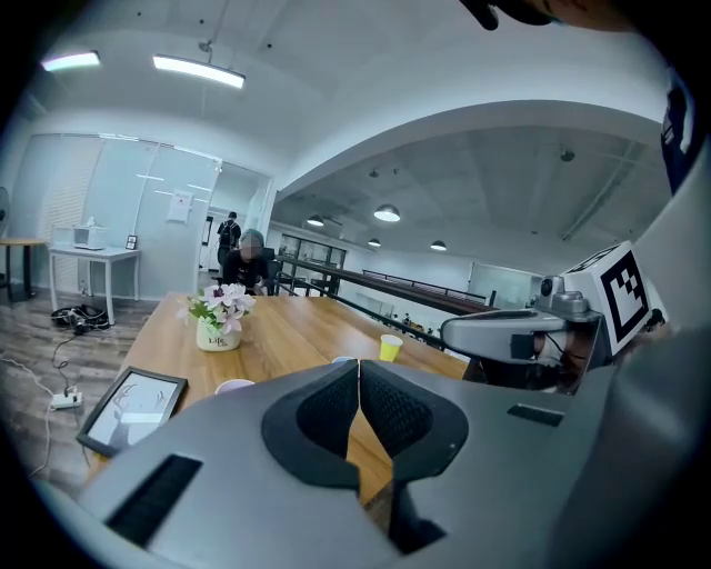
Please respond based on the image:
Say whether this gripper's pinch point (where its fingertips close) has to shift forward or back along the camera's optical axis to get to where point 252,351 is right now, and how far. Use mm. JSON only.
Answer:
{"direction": "forward", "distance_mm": 310}

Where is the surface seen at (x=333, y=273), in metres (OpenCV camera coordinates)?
(-0.190, -0.057, 1.446)

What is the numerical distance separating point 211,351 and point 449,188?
4367 millimetres

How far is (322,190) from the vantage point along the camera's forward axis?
451.4 centimetres

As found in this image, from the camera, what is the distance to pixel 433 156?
7.982 feet

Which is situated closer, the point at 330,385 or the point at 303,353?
the point at 330,385

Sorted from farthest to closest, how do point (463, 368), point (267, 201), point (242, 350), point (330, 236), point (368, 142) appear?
point (330, 236) > point (267, 201) > point (368, 142) > point (463, 368) > point (242, 350)

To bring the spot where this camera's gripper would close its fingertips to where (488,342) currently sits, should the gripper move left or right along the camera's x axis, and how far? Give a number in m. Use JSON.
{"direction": "right", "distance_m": 0.081}

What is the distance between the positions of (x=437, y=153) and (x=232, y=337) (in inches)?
140.72

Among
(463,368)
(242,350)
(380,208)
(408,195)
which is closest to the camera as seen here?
(242,350)

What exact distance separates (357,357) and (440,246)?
538.4 centimetres

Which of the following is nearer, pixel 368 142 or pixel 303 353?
pixel 303 353

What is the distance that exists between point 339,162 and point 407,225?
4153mm

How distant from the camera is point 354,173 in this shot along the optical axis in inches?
136.94

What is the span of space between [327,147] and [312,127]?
1002 millimetres

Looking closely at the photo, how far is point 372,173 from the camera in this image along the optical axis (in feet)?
10.32

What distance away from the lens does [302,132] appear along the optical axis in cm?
233.5

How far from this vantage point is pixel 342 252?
5927 millimetres

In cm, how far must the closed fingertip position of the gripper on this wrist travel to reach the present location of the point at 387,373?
2.9

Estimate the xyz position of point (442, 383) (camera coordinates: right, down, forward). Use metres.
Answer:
(0.040, 0.047, 0.064)

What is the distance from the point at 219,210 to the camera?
2.66 metres

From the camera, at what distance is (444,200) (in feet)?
11.98

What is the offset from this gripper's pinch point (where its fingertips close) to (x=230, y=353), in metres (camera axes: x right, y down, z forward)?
(-0.351, 0.149, 0.265)

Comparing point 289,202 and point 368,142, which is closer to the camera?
point 368,142

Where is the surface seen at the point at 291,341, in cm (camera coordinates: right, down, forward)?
(-21.9, 21.0, 53.4)

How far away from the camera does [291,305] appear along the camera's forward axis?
909 millimetres

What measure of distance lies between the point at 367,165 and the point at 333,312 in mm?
3395
